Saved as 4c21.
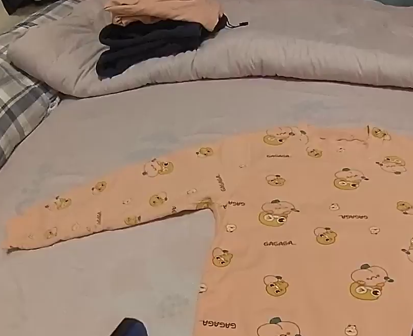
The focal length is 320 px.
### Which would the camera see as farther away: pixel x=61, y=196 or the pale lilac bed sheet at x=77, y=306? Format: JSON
{"estimate": "pixel x=61, y=196"}

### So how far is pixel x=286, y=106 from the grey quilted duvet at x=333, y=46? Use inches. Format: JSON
{"estimate_in": 6.9}

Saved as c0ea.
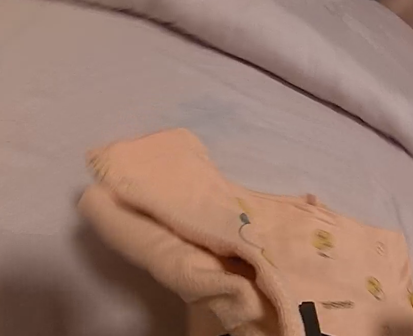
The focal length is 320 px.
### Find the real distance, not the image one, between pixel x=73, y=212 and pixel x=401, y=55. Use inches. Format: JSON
{"estimate_in": 28.7}

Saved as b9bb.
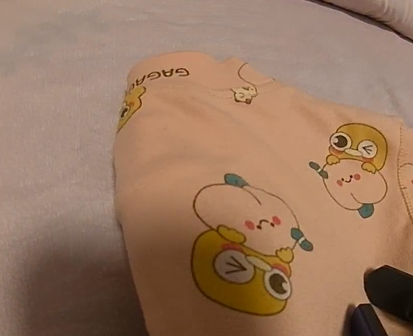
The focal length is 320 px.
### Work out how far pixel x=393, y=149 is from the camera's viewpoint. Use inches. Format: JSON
{"estimate_in": 6.0}

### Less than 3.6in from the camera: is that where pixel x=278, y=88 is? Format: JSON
{"estimate": false}

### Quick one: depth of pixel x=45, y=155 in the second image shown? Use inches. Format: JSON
{"estimate_in": 7.7}

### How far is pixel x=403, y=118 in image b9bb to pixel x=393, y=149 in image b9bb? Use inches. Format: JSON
{"estimate_in": 2.7}

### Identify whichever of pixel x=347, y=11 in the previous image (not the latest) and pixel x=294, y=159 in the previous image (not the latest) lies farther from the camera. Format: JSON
{"estimate": "pixel x=347, y=11 in the previous image (not the latest)"}

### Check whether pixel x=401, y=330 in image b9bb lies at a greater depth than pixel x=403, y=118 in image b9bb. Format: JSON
{"estimate": false}

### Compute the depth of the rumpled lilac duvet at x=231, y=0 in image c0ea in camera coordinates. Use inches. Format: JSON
{"estimate_in": 12.3}

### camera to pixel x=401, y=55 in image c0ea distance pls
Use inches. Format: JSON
{"estimate_in": 23.4}

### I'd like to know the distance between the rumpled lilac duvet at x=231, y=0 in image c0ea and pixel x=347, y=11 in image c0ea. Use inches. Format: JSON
{"estimate_in": 17.0}

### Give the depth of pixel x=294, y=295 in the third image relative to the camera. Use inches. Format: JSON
{"estimate_in": 3.5}

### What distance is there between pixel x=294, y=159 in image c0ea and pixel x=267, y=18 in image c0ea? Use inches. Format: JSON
{"estimate_in": 6.6}

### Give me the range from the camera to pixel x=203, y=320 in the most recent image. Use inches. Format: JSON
{"estimate_in": 3.1}

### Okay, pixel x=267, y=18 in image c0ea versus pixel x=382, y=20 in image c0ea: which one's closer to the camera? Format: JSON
{"estimate": "pixel x=267, y=18 in image c0ea"}

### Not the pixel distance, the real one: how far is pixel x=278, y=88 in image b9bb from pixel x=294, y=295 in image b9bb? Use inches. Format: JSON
{"estimate_in": 4.5}

